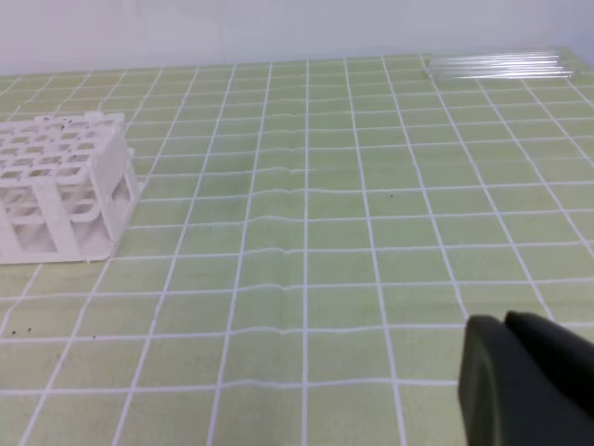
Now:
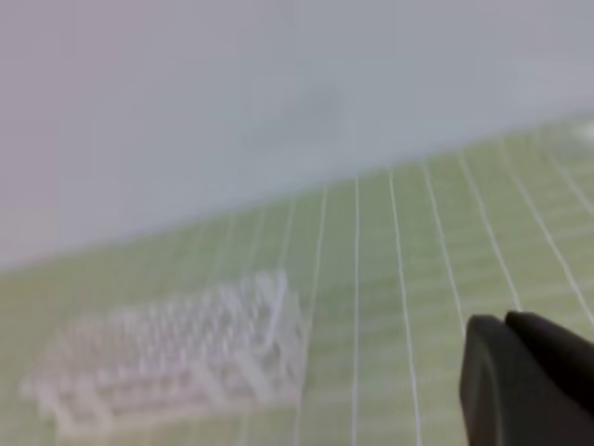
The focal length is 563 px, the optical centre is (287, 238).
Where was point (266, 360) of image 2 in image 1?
[74, 199]
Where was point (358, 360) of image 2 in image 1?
[187, 227]
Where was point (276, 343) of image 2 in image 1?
[90, 181]
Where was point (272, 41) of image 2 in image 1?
out of view
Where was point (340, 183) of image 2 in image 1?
[215, 66]
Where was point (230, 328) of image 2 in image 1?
[38, 159]
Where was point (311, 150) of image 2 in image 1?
[190, 21]
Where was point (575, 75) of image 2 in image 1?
[471, 11]
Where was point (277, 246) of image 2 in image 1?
[128, 111]
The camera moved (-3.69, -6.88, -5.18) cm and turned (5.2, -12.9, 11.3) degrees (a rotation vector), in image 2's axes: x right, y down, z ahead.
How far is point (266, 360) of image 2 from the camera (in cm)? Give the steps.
In image 1: (74, 199)
Lens distortion: small
Corrected for the turn = (74, 199) rotated by (-5.2, 12.9, -11.3) degrees = (210, 279)
Parallax in y = 279 - 360 = -81 px
Pixels from centre = 279 - 238 = 41 px
Depth = (focal length · move down - pixels from centre · move ahead) / parallax = (563 · (-6.88) - 41 · (-5.18)) / (-81) = (-3873.44 - (-212.38)) / (-81) = -3661.06 / (-81) = 45.2 cm
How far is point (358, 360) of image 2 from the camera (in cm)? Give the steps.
In image 1: (187, 227)
Lens distortion: small
Corrected for the turn = (187, 227) rotated by (-5.2, 12.9, -11.3) degrees = (319, 285)
Parallax in y = 285 - 360 = -75 px
Pixels from centre = 285 - 238 = 47 px
Depth = (focal length · move down - pixels from centre · move ahead) / parallax = (563 · (-6.88) - 47 · (-5.18)) / (-75) = (-3873.44 - (-243.46)) / (-75) = -3629.98 / (-75) = 48.4 cm
